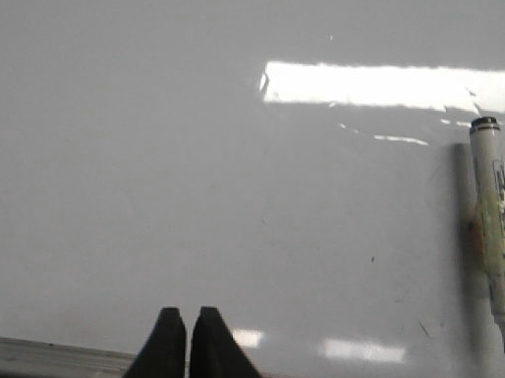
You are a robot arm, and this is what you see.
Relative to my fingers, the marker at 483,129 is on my right.
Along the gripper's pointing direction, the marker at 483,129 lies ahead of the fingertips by 6.6 inches.
